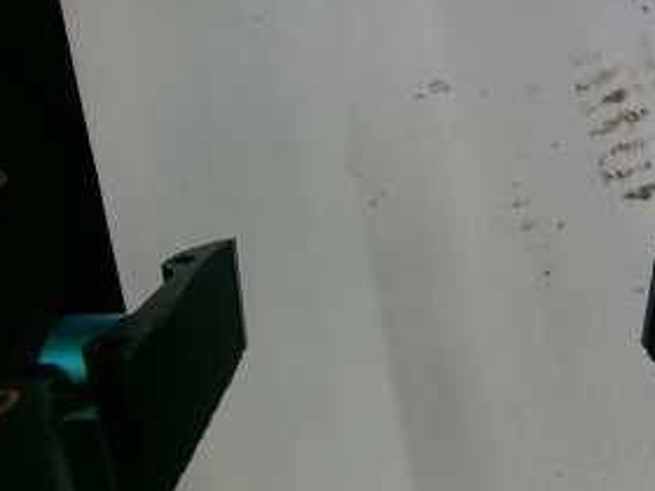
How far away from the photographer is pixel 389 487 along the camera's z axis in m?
0.221

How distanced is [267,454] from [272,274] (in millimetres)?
79

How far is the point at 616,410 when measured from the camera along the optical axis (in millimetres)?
208

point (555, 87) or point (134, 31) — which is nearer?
point (555, 87)

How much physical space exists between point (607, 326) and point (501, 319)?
0.046 meters

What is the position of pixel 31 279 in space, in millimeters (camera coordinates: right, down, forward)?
(-189, 22, 353)

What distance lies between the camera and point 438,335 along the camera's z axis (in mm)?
221

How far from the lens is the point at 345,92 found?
233mm

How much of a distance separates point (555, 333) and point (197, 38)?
212 mm

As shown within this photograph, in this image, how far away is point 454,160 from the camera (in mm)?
224

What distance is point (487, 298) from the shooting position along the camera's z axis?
219mm

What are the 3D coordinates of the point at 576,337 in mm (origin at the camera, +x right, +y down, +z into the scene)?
(109, 41, 212)

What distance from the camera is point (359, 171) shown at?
23.0cm

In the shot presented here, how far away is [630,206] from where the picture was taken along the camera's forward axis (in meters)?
0.212

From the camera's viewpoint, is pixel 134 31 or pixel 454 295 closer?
pixel 454 295

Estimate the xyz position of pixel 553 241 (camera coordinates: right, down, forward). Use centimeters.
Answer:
(10.0, -0.1, 21.6)

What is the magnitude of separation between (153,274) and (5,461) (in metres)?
0.192

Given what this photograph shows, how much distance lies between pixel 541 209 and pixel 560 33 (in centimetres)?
8.2

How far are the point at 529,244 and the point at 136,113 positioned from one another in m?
0.190

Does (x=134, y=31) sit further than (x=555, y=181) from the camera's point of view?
Yes

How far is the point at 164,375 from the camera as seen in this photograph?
7.6cm
